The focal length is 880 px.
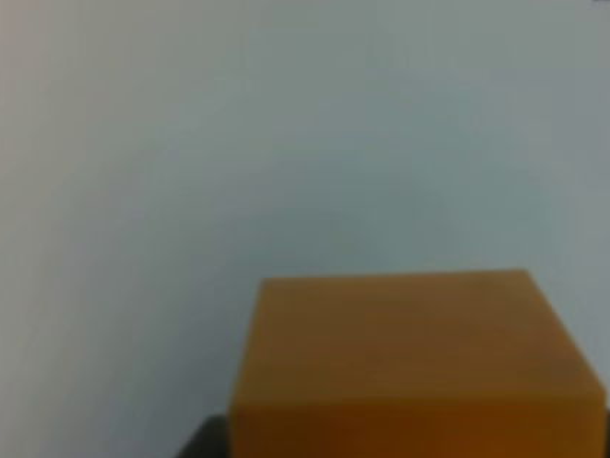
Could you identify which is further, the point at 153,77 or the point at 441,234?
the point at 441,234

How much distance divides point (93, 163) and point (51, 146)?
0.046 feet

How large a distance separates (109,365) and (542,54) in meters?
0.20

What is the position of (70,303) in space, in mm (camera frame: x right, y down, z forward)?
(-77, 24, 299)

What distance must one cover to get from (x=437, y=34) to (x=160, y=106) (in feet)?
0.36

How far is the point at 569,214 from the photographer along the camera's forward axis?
1.191 ft

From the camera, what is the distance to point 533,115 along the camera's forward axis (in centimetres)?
35.3

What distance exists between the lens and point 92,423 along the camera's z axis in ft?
1.00

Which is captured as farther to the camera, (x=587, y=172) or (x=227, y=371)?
(x=587, y=172)

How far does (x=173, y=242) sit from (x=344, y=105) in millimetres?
79

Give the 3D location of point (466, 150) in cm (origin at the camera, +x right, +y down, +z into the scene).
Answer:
(6.3, -3.1, 34.4)

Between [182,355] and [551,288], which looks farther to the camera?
[551,288]

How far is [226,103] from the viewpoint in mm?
310

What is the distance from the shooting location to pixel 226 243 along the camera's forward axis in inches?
12.40

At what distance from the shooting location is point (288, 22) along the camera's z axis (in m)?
0.32

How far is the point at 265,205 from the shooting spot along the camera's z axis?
31.8 cm

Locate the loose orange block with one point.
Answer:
[417,422]

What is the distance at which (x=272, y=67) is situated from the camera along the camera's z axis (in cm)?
31.4
